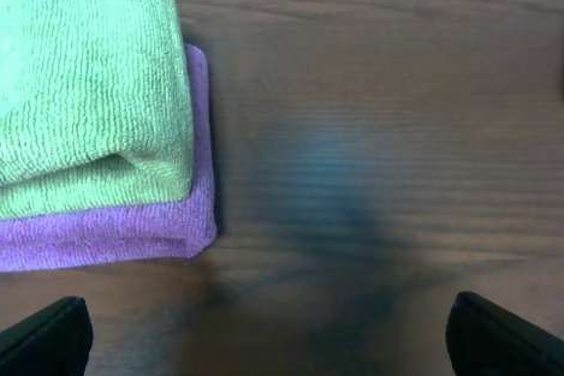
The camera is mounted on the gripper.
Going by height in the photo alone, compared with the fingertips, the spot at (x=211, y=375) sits lower.
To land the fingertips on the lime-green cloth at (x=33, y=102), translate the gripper 0.08 metres to the left, 0.04 metres up and 0.06 metres forward.
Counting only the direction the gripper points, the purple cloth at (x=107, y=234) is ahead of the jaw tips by 0.07 metres.
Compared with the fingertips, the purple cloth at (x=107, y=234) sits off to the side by 0.07 metres to the left.
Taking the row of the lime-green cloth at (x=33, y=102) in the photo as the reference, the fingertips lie below it.
